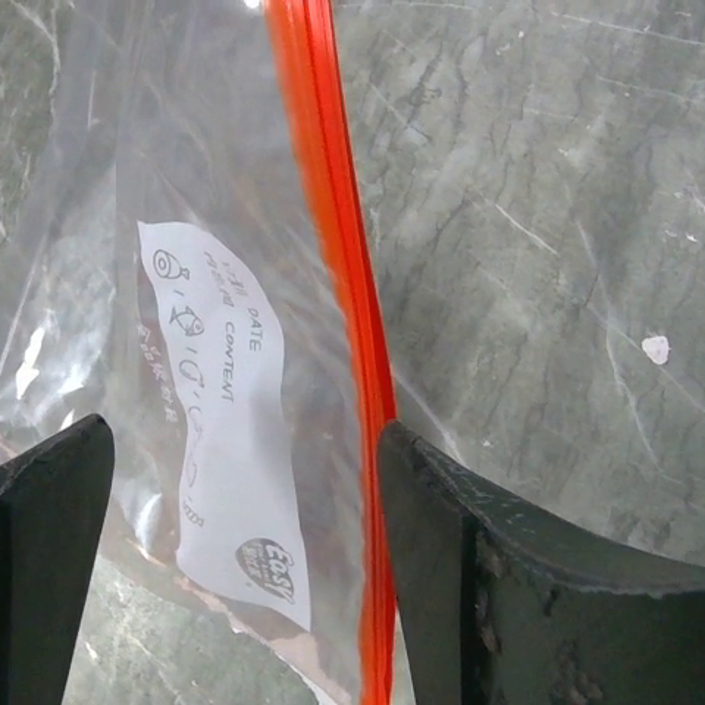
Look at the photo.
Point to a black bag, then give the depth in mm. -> not found
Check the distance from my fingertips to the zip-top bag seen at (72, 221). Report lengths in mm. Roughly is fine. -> 207
